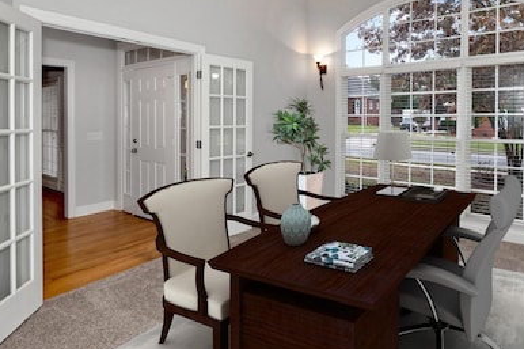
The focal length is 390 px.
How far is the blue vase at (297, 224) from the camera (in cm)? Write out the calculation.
Endpoints: (295, 203), (295, 246)
Real span ≈ 21.8 cm
Apparent span = 246 − 203 = 43 px
Depth = focal length × real span / apparent span = 390 × 21.8 / 43 = 197.7 cm
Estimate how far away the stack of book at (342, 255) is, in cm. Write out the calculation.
Endpoints: (311, 251), (370, 261)
Real span ≈ 26.8 cm
Apparent span = √((370 − 311)² + (261 − 251)²) = 60 px
Depth = focal length × real span / apparent span = 390 × 26.8 / 60 = 174.2 cm
